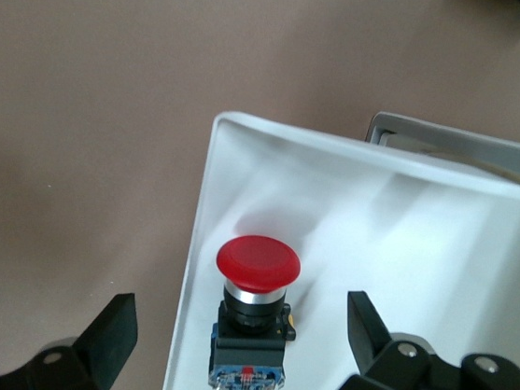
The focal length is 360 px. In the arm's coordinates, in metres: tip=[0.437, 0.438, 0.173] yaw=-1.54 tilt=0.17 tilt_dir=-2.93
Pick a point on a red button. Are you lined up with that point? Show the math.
Red button: pixel (259, 262)
Spot straight below the gripper: (241, 298)
Error right in the image ≈ 0.008 m
Error up in the image ≈ 0.015 m
Image right, in the arm's axes = (cos(yaw), sin(yaw)) = (cos(-1.54), sin(-1.54)) = (0.031, -1.000)
Image up, in the arm's axes = (-sin(yaw), cos(yaw)) = (1.000, 0.031)
Move = error right × image right + error up × image up = 0.008 × (0.031, -1.000) + 0.015 × (1.000, 0.031) = (0.015, -0.008) m
New position = tip + move = (0.437, 0.438) + (0.015, -0.008) = (0.452, 0.430) m
Length of the move = √(0.015² + (-0.008)²) = 0.017 m
Lined up (within 0.02 m)? 0.017 < 0.02, so yes
